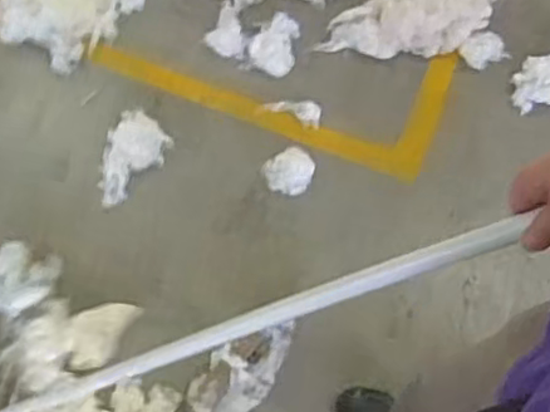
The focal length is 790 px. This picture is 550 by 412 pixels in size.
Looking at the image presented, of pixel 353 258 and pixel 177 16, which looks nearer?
pixel 353 258

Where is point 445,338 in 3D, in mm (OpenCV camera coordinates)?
(289, 224, 1354)

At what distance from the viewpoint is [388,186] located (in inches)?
58.05

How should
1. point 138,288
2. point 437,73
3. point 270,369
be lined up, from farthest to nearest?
point 437,73 → point 138,288 → point 270,369

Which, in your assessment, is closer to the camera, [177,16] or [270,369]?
[270,369]

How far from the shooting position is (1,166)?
143.0 cm

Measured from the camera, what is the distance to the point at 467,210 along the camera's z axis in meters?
1.46

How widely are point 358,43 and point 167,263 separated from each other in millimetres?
568

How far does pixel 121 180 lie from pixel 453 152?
622 millimetres

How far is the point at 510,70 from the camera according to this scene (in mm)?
1574

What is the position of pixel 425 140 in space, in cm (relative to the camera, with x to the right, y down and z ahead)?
(28.5, -12.6, 149.9)

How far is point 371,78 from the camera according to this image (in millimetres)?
1568

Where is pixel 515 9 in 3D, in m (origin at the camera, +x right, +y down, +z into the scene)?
(0.528, -0.431, 1.715)

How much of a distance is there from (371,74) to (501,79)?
0.26 metres

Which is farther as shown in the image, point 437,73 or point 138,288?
point 437,73

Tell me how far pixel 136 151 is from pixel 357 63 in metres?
0.47

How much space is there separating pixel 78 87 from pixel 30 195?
0.24m

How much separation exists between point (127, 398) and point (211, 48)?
687mm

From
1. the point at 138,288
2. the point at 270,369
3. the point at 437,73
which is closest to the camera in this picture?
the point at 270,369

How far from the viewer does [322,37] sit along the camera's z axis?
155.7cm

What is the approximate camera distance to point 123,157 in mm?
1428

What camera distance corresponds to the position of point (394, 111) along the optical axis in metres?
1.57

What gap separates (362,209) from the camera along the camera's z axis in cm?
146.4
